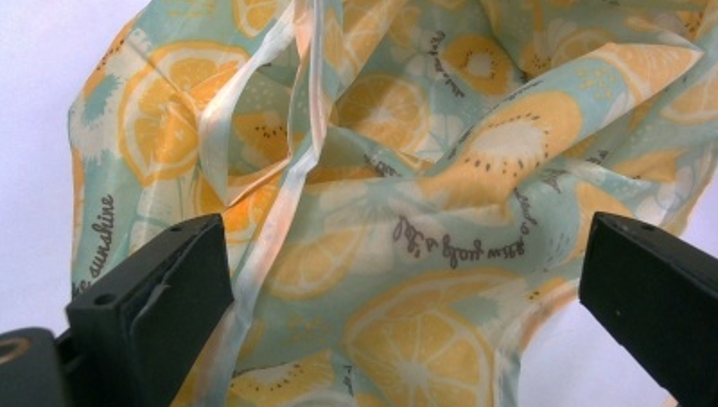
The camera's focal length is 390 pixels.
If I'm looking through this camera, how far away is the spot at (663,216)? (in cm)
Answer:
It's 13.6 centimeters away.
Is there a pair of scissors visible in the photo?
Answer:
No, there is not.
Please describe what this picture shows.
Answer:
A crumpled piece of thin fabric, possibly a bag, printed with yellow citrus and kiwi slices and dark script on a pale green background, lies on a white surface between dark gripper fingers.
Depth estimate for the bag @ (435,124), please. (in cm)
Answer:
Around 21.7 centimeters.
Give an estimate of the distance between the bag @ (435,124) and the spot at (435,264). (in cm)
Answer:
14.7 centimeters or so.
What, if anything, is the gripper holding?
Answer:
Nothing; its jaws are open.
